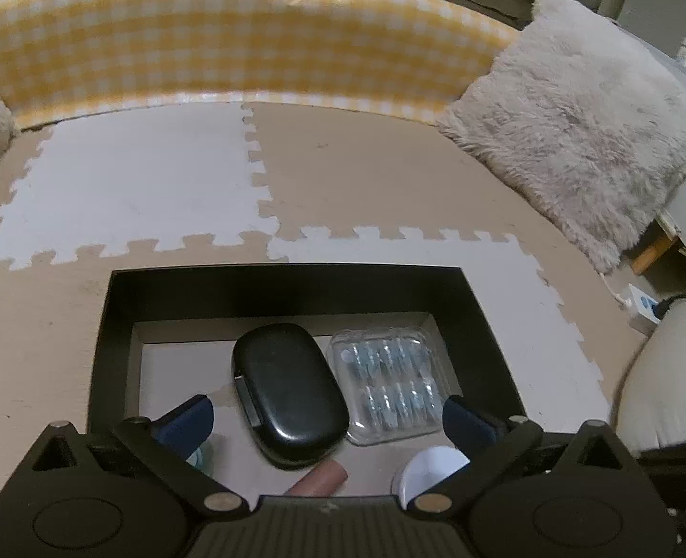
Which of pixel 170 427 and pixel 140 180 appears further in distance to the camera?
pixel 140 180

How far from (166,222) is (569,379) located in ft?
1.253

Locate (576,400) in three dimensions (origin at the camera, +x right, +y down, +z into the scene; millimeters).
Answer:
(211, 102, 253)

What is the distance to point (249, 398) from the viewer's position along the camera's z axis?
0.166 m

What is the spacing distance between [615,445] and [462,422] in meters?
0.061

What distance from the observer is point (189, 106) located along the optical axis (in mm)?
424

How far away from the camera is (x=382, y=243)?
1.031ft

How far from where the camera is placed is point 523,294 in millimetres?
324

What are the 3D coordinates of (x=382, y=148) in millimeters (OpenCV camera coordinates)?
(53, -172, 444)

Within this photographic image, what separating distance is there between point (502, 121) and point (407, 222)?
274 millimetres

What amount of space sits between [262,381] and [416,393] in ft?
0.330

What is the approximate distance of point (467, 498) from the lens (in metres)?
0.058

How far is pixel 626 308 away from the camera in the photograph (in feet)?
1.233

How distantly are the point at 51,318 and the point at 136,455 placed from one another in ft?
0.641

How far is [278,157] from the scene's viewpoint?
0.370 metres

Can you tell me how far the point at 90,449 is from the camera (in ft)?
0.223

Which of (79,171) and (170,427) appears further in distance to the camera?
(79,171)

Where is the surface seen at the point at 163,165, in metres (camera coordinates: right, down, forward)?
(-0.183, -0.122, 0.322)

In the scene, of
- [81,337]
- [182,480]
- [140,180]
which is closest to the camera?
[182,480]

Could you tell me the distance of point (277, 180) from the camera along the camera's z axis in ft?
1.114

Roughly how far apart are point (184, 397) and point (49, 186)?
0.949 feet

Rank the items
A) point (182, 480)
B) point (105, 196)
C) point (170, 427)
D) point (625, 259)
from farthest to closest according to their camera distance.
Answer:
point (625, 259) > point (105, 196) > point (170, 427) > point (182, 480)

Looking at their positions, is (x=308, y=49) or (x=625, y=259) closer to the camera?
(x=308, y=49)
